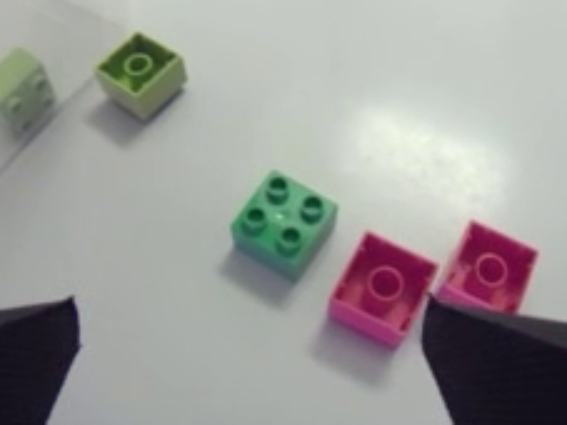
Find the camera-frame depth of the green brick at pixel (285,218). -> 0.221 metres
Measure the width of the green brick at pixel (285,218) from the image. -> 0.033 metres
